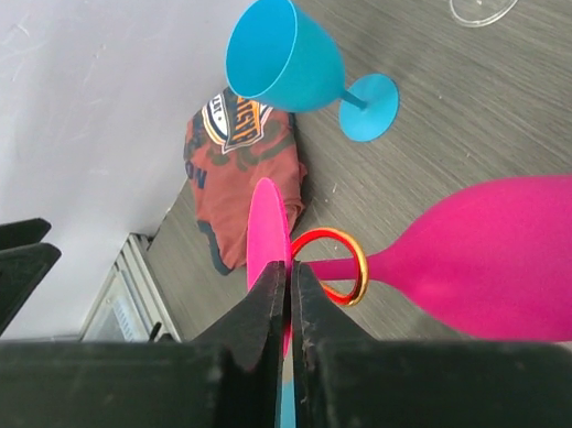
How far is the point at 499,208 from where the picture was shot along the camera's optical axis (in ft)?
0.56

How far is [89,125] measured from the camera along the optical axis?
2.045 ft

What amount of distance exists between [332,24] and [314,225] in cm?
24.0

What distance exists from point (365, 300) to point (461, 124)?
19.4 centimetres

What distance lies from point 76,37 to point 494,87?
483mm

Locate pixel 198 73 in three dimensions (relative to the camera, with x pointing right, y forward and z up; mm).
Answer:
(-131, 655, 212)

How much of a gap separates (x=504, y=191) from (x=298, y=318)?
125mm

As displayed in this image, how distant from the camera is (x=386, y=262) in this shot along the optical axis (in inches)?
6.92

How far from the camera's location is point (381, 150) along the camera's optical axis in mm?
448

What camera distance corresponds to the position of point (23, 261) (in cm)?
28.2

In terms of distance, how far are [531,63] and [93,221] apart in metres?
0.67

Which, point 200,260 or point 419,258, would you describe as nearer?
point 419,258

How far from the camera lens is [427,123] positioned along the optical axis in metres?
0.42

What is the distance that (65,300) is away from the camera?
827 millimetres

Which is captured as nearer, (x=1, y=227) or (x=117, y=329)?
(x=1, y=227)

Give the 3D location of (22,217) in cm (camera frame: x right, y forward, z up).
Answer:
(-40.2, 66.3, -0.5)

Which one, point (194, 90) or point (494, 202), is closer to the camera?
point (494, 202)

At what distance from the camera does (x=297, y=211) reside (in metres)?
0.48

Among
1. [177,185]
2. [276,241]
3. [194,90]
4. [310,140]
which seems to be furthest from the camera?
[177,185]

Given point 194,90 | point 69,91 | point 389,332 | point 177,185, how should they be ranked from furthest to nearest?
point 177,185 → point 194,90 → point 69,91 → point 389,332

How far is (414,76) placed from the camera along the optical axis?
43.1 cm

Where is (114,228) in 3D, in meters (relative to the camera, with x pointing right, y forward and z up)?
(-0.304, 0.770, -0.026)

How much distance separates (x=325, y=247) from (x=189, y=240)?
0.27 meters
